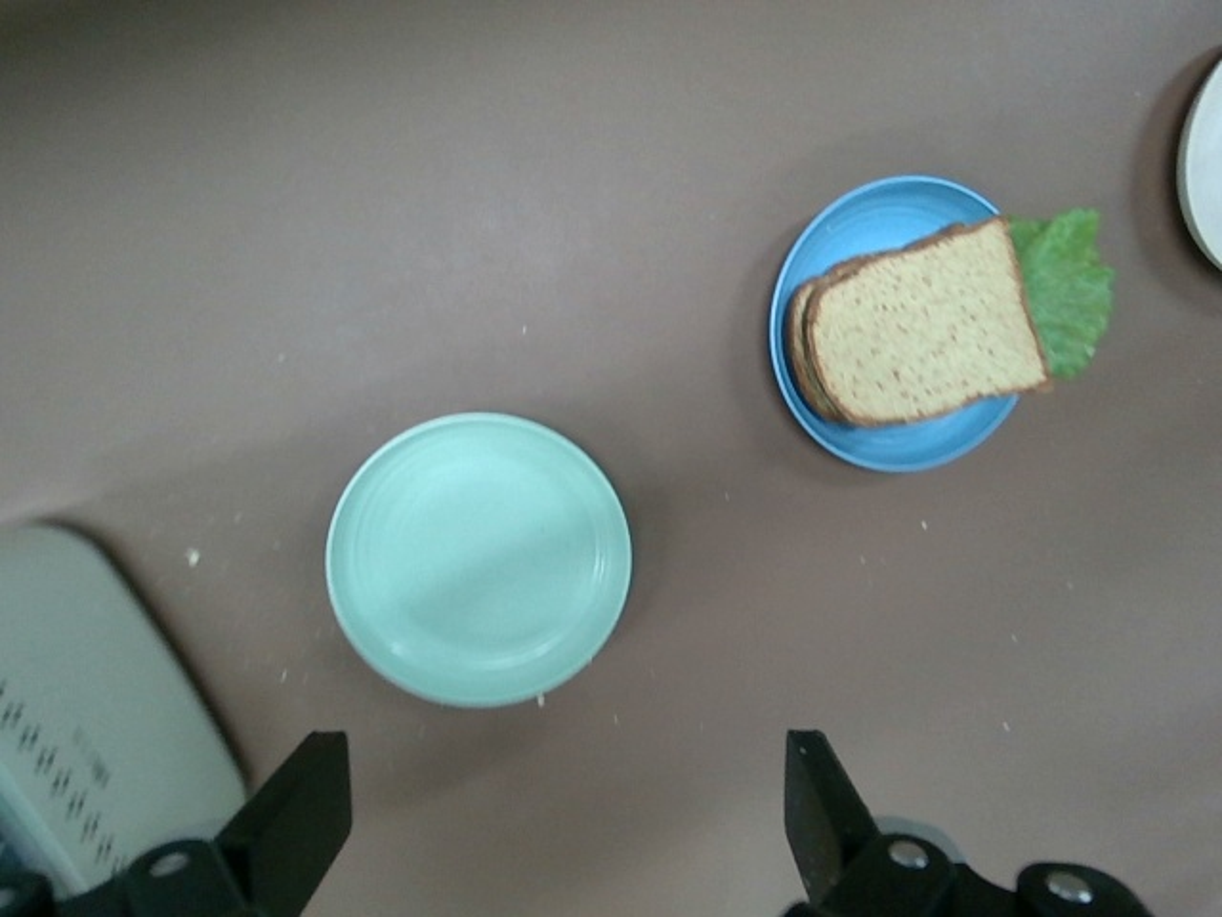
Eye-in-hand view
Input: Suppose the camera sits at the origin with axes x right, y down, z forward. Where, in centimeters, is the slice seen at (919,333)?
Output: (19.4, -8.6, 47.3)
